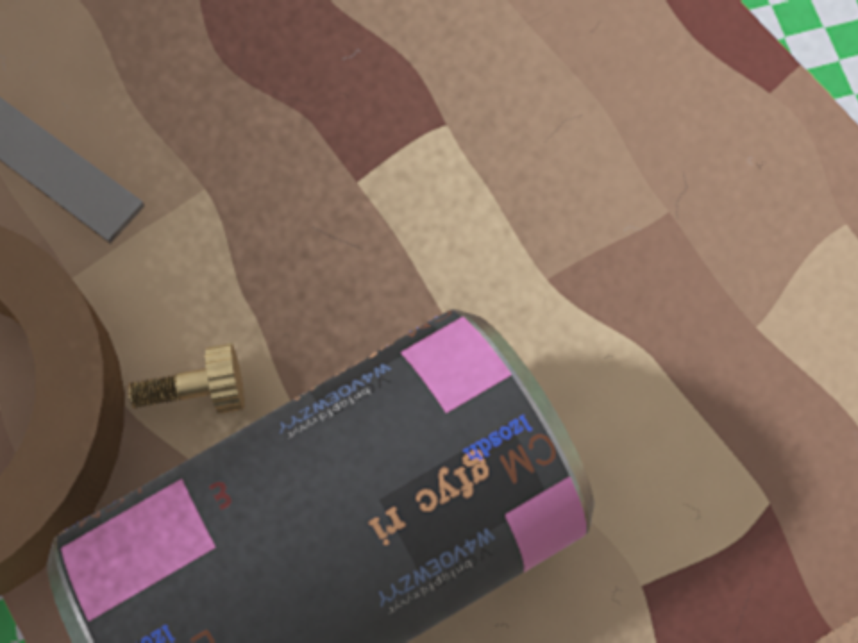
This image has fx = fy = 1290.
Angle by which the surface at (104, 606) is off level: 6 deg
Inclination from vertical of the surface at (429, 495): 68 deg
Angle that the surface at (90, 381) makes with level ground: 0 deg
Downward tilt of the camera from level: 68 deg
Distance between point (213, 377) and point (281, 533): 7.7 cm
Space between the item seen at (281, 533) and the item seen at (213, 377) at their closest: 2.0 cm
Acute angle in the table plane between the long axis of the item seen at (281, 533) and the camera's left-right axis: 31 deg
